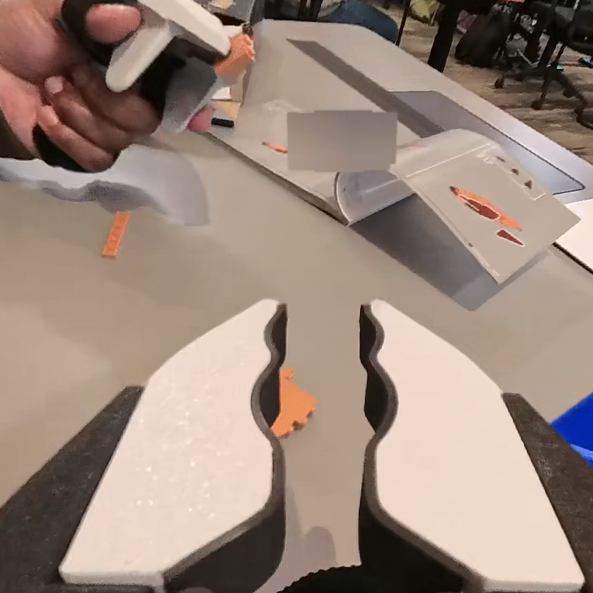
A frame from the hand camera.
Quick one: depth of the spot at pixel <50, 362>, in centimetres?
roughly 24.8 centimetres
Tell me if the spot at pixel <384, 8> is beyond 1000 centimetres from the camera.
no
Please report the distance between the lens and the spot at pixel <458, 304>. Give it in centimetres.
roughly 33.4 centimetres
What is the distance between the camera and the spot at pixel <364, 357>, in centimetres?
roughly 12.6 centimetres
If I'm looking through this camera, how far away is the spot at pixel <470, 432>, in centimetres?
roughly 8.3 centimetres
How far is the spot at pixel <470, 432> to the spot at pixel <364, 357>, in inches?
roughly 1.8 inches
